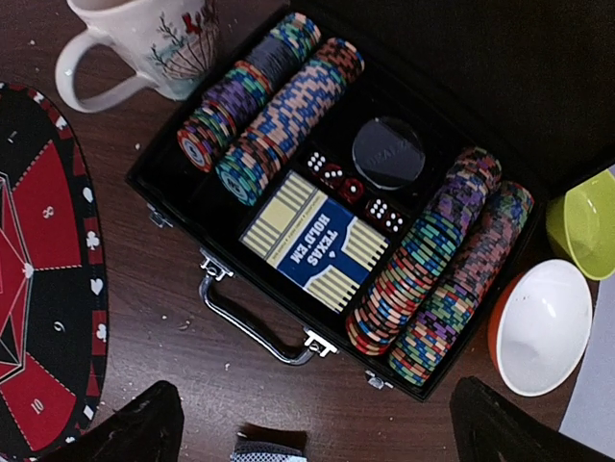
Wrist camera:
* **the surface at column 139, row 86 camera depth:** 205 millimeters
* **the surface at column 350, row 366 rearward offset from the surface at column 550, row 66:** 88 millimeters
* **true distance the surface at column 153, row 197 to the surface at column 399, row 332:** 208 millimeters
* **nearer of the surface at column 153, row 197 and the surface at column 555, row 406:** the surface at column 153, row 197
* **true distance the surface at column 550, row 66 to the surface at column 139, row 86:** 299 millimeters
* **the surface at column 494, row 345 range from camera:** 214 millimeters
